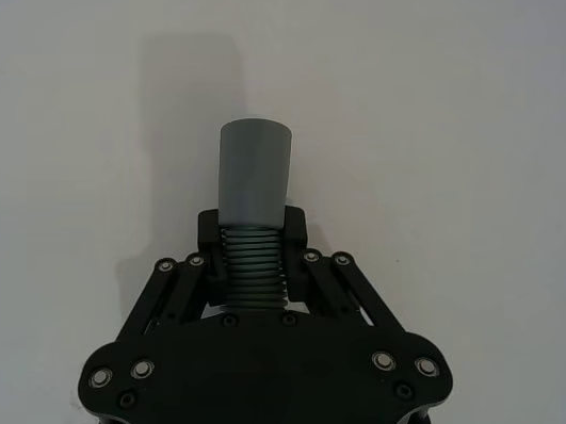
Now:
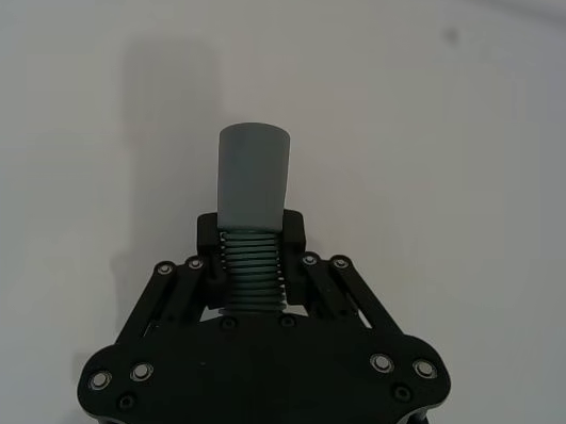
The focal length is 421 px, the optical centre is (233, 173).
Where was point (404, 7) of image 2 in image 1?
out of view
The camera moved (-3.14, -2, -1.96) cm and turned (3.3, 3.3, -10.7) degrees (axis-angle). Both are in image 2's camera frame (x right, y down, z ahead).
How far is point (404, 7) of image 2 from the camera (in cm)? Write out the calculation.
Same point in image 1: out of view, so can't triangulate
Depth by eye ≈ 22.5 cm
